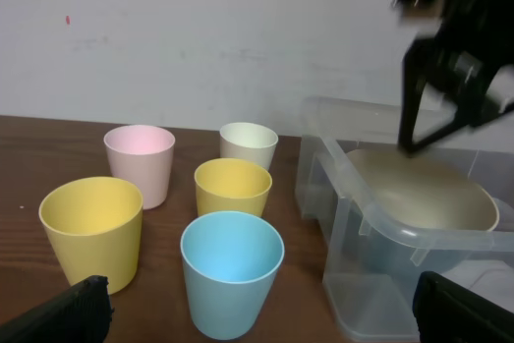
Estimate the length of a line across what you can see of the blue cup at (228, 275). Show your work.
Actual size ≈ 6.1 cm
Edge pixels: (185, 275), (274, 275)
Size in pixels = 274 - 185 = 89 px
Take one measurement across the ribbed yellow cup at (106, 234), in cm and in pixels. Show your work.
Actual size ≈ 7.1 cm
Edge pixels: (46, 231), (140, 237)
Size in pixels = √((140 - 46)² + (237 - 231)²) = 94 px
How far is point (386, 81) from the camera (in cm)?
59.6
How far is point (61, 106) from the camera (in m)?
0.553
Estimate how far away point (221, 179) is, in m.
0.348
